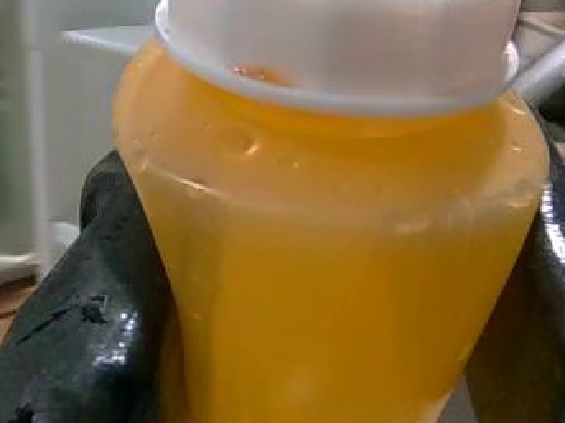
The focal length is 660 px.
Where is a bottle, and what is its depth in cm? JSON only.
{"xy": [336, 165], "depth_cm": 5.9}
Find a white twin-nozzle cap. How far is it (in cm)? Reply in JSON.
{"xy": [326, 0], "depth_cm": 5.7}
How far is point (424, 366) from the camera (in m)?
0.068
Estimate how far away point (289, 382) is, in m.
0.067
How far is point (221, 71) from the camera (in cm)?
6.1
